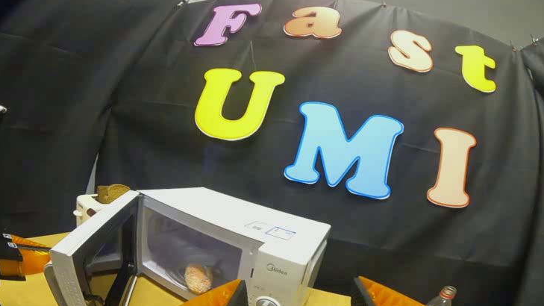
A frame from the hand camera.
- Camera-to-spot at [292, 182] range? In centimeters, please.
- 75 centimeters.
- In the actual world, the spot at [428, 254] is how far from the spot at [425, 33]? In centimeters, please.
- 98 centimeters.
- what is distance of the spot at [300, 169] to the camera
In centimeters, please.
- 75 centimeters.
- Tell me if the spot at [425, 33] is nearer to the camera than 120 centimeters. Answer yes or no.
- Yes.
